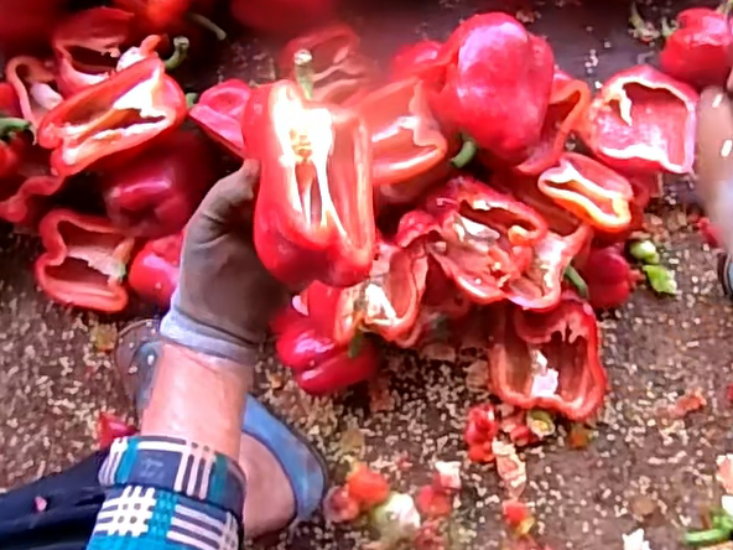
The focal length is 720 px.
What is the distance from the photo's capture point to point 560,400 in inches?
26.34

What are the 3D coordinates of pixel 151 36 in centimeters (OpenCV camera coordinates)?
(-20.0, -22.2, 63.9)

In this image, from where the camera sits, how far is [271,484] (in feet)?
2.04

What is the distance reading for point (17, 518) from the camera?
18.28 inches

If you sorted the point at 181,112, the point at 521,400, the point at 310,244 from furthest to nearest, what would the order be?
the point at 521,400
the point at 181,112
the point at 310,244

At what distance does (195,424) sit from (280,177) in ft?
0.49

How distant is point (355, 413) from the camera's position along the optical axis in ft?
2.32

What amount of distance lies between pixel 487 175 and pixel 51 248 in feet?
1.36

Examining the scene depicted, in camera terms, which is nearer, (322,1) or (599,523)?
(322,1)

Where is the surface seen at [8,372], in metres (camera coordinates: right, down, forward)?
(-0.352, 0.090, 0.732)

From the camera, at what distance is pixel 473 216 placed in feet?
2.04

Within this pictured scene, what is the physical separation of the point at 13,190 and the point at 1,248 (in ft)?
0.32

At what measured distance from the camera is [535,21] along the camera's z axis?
683 mm

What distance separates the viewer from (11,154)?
0.63 meters

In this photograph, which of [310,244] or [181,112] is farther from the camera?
[181,112]

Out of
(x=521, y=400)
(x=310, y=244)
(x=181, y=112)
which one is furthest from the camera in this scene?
(x=521, y=400)

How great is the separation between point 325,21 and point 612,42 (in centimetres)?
28.3

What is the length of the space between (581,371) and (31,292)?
535mm

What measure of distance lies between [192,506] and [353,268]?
0.15m

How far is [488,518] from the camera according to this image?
697 mm

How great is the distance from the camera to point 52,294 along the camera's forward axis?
2.308 feet

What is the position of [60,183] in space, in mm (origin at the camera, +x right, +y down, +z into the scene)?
(-287, -88, 668)

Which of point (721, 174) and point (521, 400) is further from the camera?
point (521, 400)
